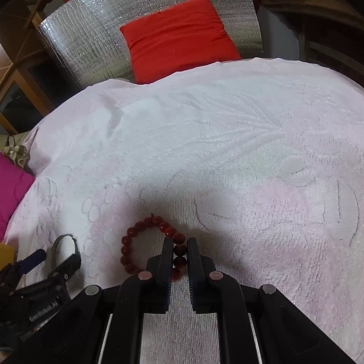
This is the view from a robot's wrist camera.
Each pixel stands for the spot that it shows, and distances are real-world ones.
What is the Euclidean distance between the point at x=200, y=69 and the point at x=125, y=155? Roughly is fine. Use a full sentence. The vector from the point at x=200, y=69 to the point at x=125, y=155 has a length of 32 cm.
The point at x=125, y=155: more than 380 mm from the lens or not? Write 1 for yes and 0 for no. 0
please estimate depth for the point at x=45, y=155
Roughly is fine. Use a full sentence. The camera is separated from the point at x=45, y=155 by 44 cm.
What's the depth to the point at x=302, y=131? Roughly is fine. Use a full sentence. The distance between the lens and the point at x=302, y=131 is 16 cm.
